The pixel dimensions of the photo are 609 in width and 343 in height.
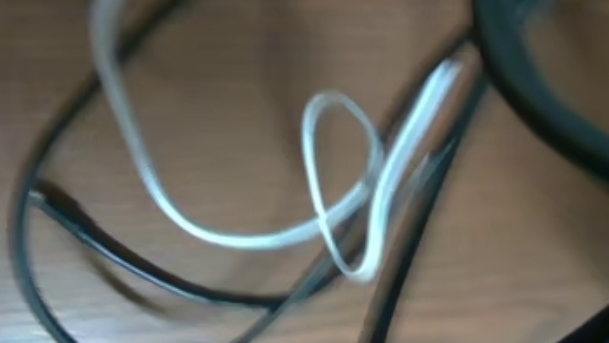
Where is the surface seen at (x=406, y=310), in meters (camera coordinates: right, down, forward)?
(0.053, 0.072, 0.288)

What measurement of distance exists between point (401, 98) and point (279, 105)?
6.6 cm

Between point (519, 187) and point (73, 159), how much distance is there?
232 mm

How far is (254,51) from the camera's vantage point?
260 mm

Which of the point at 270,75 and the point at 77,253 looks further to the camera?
the point at 270,75

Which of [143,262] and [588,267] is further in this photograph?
[588,267]

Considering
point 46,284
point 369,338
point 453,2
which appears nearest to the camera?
point 46,284

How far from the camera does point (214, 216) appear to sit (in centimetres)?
25.1

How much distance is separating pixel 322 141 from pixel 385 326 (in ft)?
0.325

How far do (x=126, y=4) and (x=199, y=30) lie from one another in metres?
0.031

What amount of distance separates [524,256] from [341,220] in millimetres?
120

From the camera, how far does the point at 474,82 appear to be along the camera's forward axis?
307 millimetres

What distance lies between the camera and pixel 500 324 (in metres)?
0.312

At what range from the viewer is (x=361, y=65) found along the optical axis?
281 mm

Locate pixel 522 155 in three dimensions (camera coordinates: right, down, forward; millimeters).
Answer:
(123, -8, 319)

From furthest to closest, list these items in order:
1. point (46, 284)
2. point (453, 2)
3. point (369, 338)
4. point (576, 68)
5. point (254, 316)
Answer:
point (576, 68) → point (453, 2) → point (369, 338) → point (254, 316) → point (46, 284)

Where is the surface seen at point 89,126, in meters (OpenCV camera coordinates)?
(-0.087, -0.018, 0.232)

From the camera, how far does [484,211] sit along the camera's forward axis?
1.014 feet

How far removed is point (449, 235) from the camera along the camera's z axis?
0.299m

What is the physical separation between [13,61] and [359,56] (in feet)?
0.495

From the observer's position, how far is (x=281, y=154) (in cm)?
26.4

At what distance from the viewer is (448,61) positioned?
0.301 meters

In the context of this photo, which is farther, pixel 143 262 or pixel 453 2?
pixel 453 2
